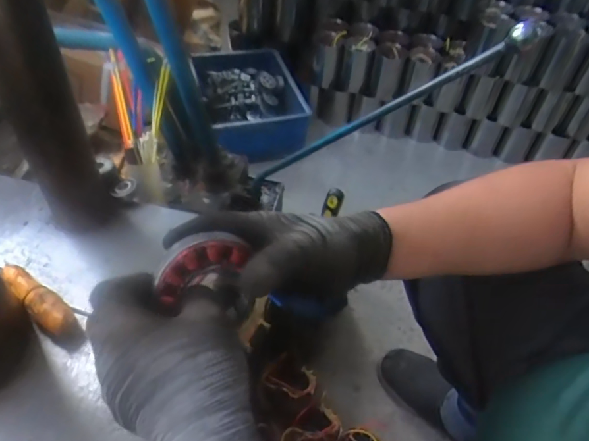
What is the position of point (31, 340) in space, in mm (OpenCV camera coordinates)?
(-250, 114, 438)

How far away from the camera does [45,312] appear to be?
438 millimetres

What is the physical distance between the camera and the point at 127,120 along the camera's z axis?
63.6cm

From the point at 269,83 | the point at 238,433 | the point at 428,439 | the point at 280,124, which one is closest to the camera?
the point at 238,433

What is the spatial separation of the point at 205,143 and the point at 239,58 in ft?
2.72

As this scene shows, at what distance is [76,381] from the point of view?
0.42 m

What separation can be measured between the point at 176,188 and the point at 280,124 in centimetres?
58.8

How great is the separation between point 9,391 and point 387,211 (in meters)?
0.37

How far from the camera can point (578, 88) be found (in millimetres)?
1167

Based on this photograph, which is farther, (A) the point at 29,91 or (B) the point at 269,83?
(B) the point at 269,83

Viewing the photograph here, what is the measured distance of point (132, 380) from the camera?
0.29 metres

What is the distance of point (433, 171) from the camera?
1388 millimetres

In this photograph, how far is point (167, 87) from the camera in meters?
0.66

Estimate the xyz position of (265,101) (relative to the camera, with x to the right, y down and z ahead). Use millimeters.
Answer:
(-86, -352, 1356)

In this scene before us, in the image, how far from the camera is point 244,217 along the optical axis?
0.37 m

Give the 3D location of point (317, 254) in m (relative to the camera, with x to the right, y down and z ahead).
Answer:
(0.017, 0.025, 0.336)

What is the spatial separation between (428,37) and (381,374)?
0.99 metres

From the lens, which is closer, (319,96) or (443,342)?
(443,342)

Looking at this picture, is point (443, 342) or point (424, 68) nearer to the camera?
point (443, 342)

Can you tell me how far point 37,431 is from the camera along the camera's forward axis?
39.4cm

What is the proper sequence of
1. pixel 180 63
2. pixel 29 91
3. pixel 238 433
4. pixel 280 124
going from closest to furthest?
1. pixel 238 433
2. pixel 29 91
3. pixel 180 63
4. pixel 280 124

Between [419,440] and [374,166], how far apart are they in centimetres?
81.0

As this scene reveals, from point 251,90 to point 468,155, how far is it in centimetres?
67.2
